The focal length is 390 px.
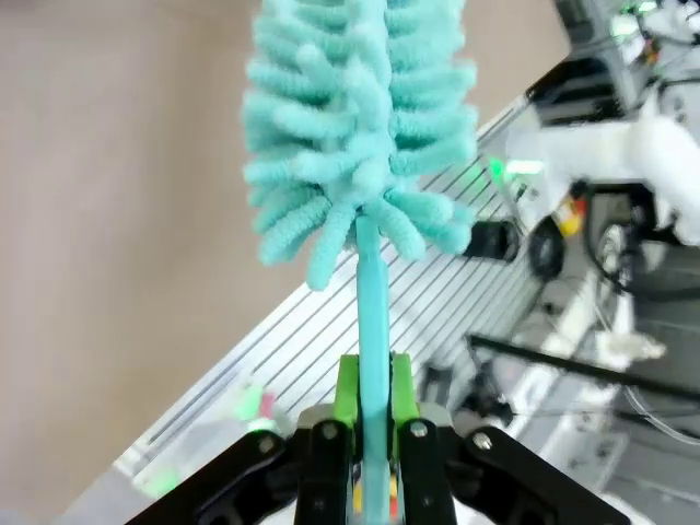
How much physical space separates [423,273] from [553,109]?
4.952 ft

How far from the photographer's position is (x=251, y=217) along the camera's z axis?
14.99 inches

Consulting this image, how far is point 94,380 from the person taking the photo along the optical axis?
30.2 cm

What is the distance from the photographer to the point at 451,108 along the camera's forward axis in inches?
4.28

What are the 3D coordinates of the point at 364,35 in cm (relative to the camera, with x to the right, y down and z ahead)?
(0.2, -6.7, 9.3)

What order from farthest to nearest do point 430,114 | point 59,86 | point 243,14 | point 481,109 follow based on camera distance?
point 481,109
point 243,14
point 59,86
point 430,114

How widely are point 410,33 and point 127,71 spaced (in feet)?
1.020

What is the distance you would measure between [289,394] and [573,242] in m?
0.879

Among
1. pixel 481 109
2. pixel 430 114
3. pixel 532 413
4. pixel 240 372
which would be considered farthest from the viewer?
pixel 532 413

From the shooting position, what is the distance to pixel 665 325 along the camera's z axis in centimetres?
254.3

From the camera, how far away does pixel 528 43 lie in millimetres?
610

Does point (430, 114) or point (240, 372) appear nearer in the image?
point (430, 114)

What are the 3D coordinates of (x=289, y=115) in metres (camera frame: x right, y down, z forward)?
(-0.018, -0.045, 0.099)

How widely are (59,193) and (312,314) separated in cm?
36.8

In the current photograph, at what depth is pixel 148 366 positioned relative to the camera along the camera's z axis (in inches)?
13.18

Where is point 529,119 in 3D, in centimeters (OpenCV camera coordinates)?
(38.9, -36.7, 78.3)

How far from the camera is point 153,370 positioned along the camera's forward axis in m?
0.338

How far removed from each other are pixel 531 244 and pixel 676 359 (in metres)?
2.405

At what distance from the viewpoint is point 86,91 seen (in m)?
0.263

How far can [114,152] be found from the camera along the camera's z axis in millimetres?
291

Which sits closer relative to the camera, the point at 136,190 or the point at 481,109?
the point at 136,190

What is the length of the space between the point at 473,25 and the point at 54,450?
77.9 centimetres

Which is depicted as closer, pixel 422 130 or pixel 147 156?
pixel 422 130
